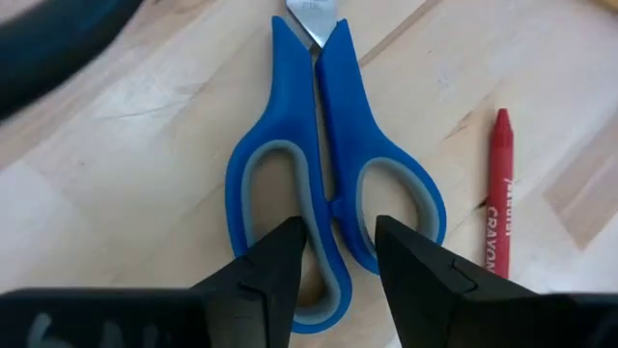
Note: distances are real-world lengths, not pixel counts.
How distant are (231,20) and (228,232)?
0.208 ft

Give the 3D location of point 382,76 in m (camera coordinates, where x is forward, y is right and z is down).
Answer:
(0.102, 0.023, -0.033)

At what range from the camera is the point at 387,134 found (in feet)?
0.343

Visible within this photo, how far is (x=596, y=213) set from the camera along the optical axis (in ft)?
0.415

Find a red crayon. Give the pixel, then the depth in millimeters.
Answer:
[499,194], 113 millimeters

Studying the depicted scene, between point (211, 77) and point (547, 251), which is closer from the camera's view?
point (211, 77)

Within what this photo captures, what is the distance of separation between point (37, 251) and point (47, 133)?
0.110 ft

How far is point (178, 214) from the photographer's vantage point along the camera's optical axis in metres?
0.094

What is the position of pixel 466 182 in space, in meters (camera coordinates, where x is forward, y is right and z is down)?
(0.113, 0.056, 0.002)

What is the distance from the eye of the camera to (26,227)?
0.087 m

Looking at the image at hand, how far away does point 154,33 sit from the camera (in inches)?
3.44

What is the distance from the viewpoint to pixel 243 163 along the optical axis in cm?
9.2

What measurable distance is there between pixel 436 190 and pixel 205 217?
7.6 centimetres

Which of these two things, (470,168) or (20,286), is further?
(470,168)

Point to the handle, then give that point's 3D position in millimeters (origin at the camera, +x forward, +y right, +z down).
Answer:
(333, 207), at (100, 7, 10)

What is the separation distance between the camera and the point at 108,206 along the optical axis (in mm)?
90

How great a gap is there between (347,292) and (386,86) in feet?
0.225

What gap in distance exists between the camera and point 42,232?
8.8 cm

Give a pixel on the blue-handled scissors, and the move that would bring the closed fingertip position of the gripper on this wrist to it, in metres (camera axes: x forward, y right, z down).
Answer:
(353, 135), offset (-0.011, 0.003, -0.032)
